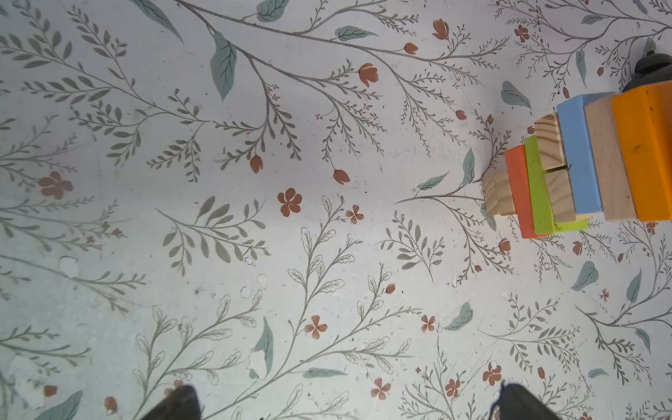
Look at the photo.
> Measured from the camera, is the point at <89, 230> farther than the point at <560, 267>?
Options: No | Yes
No
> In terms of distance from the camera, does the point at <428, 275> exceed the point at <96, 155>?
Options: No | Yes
Yes
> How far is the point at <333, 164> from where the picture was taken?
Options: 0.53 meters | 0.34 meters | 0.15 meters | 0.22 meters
0.22 meters
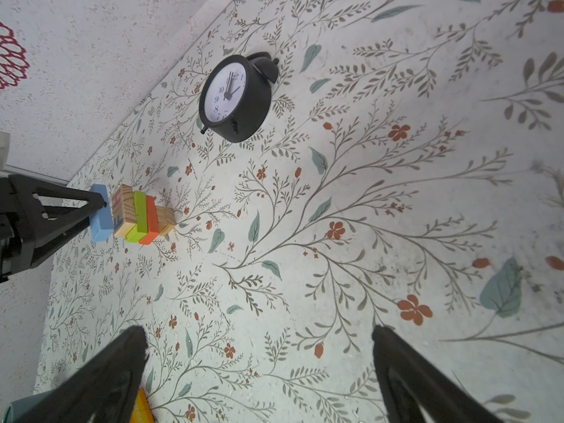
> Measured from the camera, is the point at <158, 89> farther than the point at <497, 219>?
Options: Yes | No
Yes
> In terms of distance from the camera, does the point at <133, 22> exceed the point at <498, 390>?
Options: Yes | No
Yes
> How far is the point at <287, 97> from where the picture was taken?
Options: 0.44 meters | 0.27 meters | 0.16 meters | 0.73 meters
0.27 meters
